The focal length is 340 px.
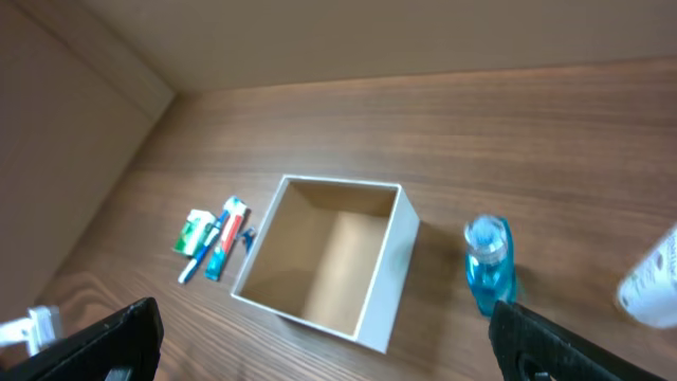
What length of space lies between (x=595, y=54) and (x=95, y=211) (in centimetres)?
112.6

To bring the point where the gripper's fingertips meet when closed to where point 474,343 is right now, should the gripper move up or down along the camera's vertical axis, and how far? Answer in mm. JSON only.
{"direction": "down", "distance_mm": 141}

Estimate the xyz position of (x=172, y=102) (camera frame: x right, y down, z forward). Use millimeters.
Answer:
(-491, -263, 1031)

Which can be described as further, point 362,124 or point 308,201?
point 362,124

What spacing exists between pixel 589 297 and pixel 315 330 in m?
0.331

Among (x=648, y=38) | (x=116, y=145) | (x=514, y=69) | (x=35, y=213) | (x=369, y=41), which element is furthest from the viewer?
(x=116, y=145)

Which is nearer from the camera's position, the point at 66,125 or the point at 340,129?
the point at 340,129

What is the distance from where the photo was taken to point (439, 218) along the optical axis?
484 millimetres

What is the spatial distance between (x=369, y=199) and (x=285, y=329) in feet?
0.743

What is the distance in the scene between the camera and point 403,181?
0.539 m

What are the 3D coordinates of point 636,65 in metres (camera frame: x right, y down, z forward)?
(0.416, -0.172, 0.470)

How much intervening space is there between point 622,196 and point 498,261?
240 millimetres

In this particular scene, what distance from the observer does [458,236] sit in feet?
1.507

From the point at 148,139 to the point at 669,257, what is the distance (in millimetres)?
1082

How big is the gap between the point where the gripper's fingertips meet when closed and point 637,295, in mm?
326

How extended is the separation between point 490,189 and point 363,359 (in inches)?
11.08

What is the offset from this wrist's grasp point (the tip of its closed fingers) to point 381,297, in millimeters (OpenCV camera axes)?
(53, 90, 298)

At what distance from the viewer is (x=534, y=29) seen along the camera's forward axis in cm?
49.1

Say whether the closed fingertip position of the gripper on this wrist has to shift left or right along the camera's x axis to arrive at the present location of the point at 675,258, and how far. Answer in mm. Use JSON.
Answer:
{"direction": "right", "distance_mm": 235}

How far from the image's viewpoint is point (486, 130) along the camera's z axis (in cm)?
52.0

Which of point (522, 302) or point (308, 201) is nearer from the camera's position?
point (522, 302)

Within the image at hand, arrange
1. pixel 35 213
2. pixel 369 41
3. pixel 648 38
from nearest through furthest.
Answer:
pixel 648 38, pixel 369 41, pixel 35 213

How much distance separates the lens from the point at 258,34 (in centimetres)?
69.8

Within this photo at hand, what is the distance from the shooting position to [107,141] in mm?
916

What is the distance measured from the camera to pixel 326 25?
24.33 inches

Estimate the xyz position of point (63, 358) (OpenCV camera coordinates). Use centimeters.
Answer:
(-4.8, 3.0, 6.0)

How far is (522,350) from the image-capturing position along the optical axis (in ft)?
0.271
